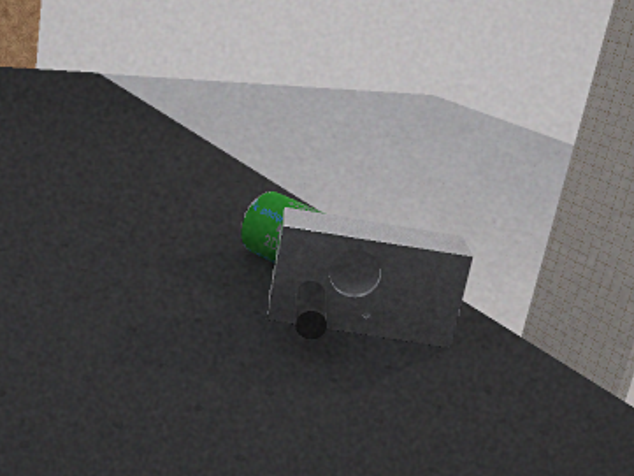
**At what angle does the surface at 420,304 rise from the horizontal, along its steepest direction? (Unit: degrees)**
90

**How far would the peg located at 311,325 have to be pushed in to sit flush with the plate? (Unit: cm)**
6

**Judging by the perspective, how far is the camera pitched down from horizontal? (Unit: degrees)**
20

